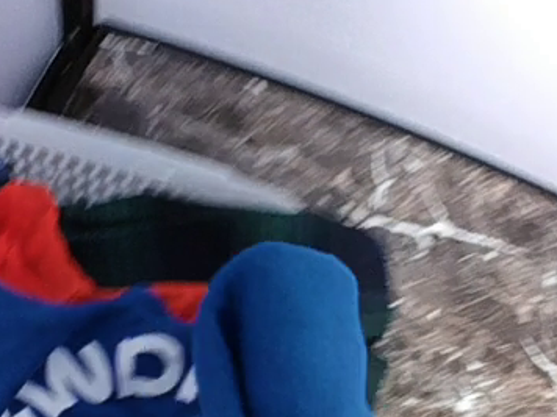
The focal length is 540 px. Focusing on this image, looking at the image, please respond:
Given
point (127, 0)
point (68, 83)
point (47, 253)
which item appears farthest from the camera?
point (127, 0)

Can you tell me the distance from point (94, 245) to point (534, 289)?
41.5 centimetres

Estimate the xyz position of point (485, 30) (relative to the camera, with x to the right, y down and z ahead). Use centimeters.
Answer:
(18.4, -15.6, 43.3)

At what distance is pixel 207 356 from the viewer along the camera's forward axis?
3.34 inches

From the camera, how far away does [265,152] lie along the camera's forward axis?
46.8 cm

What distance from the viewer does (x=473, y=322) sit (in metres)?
0.453

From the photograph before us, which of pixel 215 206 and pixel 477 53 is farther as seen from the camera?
pixel 477 53

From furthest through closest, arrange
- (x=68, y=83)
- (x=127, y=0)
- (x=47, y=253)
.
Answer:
(x=127, y=0) > (x=68, y=83) > (x=47, y=253)

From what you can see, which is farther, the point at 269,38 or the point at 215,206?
the point at 269,38

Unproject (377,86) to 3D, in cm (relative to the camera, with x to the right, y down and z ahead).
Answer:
(10.0, -12.1, 52.2)

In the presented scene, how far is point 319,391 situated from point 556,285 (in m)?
0.506

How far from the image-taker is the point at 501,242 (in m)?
0.501

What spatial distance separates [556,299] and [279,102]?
34.0cm

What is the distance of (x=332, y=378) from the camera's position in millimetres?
82

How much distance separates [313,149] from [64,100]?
0.743 feet

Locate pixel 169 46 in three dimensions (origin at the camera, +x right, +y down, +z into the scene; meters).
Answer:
(-0.103, -0.156, 0.493)

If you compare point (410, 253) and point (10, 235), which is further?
point (410, 253)

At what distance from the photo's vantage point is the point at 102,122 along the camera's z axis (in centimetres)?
43.6

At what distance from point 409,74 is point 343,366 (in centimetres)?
45.8

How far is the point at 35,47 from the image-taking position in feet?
1.468

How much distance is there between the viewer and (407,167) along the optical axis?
507mm

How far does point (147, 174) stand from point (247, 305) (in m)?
0.239

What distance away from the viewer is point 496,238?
0.503 meters
